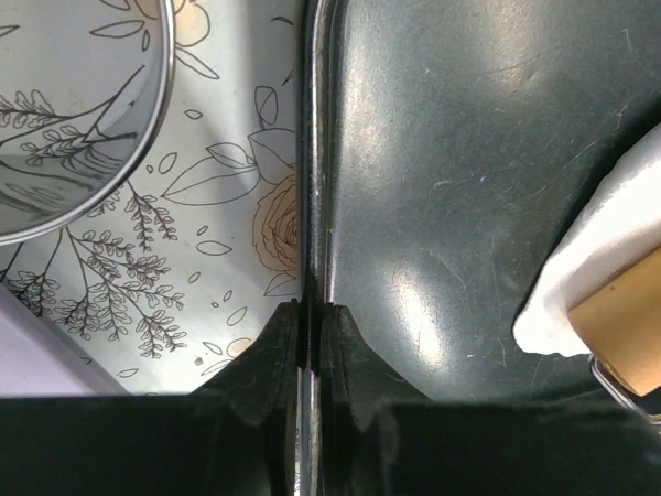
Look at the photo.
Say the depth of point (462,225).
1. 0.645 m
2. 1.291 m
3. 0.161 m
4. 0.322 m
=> 3. 0.161 m
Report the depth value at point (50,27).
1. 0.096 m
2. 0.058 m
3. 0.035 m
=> 1. 0.096 m
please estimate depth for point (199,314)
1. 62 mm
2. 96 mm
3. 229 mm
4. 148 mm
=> 4. 148 mm
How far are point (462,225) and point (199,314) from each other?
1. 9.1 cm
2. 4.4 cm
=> 1. 9.1 cm
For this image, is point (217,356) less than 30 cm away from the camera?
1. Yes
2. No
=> 1. Yes
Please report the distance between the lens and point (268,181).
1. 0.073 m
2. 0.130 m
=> 2. 0.130 m
